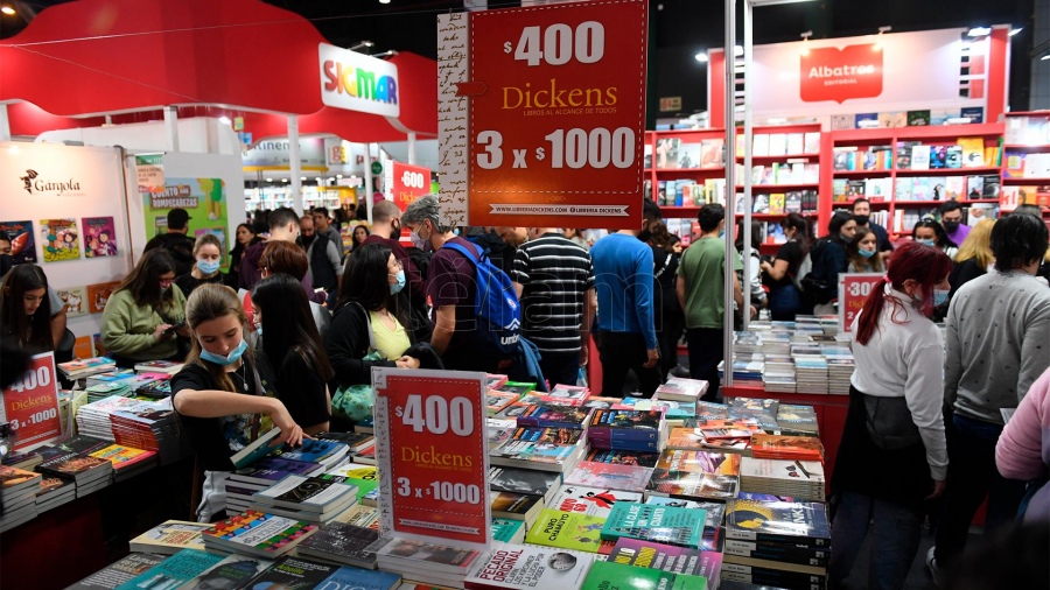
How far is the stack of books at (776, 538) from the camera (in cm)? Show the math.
Endpoints: (723, 544), (830, 544)
True size ≈ 28.2 cm
Apparent size = 830 - 723 = 107 px
Focal length ≈ 690 px
Depth = focal length × true size / apparent size = 690 × 28.2 / 107 = 181.9 cm
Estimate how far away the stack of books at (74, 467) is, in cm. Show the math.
Endpoints: (35, 469), (113, 469)
True size ≈ 28.6 cm
Apparent size = 113 - 35 = 78 px
Depth = focal length × true size / apparent size = 690 × 28.6 / 78 = 253.0 cm
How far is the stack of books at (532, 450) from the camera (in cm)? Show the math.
Endpoints: (491, 448), (585, 455)
True size ≈ 31.2 cm
Apparent size = √((585 - 491)² + (455 - 448)²) = 94 px
Depth = focal length × true size / apparent size = 690 × 31.2 / 94 = 229.0 cm
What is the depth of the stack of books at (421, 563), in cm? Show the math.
Endpoints: (376, 553), (472, 568)
True size ≈ 23.1 cm
Apparent size = √((472 - 376)² + (568 - 553)²) = 97 px
Depth = focal length × true size / apparent size = 690 × 23.1 / 97 = 164.3 cm
